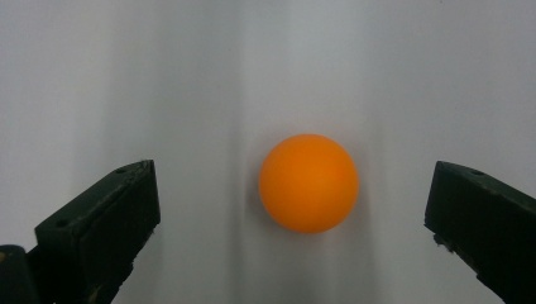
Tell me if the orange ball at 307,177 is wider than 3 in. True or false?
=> false
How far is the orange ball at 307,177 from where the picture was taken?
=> It's roughly 10.2 cm from the lens.
